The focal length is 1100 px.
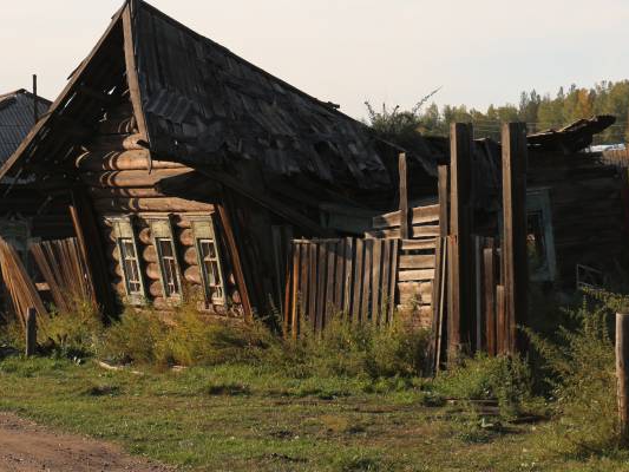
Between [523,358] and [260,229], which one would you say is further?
[260,229]

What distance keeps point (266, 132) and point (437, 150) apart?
4.12 metres

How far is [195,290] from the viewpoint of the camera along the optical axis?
1723 cm

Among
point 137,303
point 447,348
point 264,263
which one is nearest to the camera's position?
point 447,348

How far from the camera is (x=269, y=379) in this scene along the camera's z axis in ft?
44.1

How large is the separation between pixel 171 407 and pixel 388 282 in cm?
326

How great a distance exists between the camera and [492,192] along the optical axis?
17278 mm

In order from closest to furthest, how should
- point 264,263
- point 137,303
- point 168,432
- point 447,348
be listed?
point 168,432 → point 447,348 → point 264,263 → point 137,303

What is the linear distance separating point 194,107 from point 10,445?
749cm

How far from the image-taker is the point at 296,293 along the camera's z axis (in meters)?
15.0

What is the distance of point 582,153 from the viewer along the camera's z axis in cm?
1874

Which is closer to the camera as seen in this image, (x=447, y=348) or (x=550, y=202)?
(x=447, y=348)

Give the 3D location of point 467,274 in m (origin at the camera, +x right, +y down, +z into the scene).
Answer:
(1.66, 0.42, 12.26)

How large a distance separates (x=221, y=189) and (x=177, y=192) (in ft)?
2.04

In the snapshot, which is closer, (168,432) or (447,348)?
(168,432)

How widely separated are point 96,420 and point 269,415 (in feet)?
5.62

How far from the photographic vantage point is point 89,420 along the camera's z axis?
35.2 ft

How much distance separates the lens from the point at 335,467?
328 inches

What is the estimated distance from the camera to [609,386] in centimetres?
911

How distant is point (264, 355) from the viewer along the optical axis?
14387mm

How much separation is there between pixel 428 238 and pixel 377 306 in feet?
3.55

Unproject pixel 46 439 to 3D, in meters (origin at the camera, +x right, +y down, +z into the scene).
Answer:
(-2.40, 1.83, 9.73)

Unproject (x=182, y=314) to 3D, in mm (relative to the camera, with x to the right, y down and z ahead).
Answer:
(-1948, 1160, 16200)
